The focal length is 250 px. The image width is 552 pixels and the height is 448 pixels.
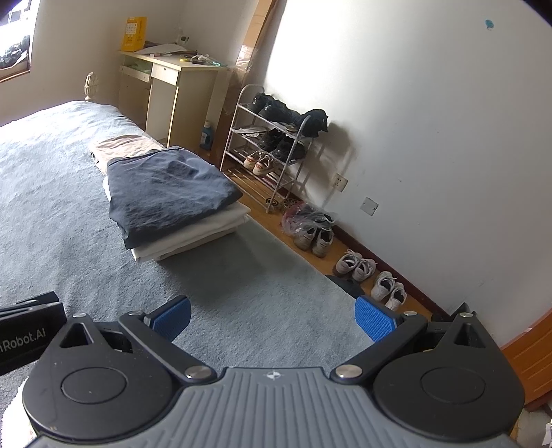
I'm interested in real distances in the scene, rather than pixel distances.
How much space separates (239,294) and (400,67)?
3.997ft

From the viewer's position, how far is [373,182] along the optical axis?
1.283 m

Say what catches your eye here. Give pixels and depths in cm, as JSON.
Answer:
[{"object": "folded navy garment", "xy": [166, 193], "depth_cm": 47.1}, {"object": "shoe rack", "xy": [273, 145], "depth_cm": 128.2}]

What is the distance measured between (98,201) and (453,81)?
1.427m

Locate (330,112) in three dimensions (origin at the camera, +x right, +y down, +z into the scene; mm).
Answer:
(297, -667, 1231)

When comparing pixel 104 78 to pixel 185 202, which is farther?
pixel 104 78

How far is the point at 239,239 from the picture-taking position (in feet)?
1.927

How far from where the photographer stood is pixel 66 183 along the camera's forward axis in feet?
1.629

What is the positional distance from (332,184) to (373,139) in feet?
1.162

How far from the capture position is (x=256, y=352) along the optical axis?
410mm

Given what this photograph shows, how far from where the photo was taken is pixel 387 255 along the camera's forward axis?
1427 millimetres

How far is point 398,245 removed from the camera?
1359mm

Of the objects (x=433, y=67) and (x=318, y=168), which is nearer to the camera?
(x=433, y=67)

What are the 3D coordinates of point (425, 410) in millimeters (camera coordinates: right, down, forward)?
(33, 38, 41)

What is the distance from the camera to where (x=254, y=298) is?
490 mm

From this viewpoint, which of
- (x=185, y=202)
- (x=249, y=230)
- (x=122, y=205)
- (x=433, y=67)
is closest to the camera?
(x=122, y=205)

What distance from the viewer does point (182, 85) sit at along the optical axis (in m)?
1.147

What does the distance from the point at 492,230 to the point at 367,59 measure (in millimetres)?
1081
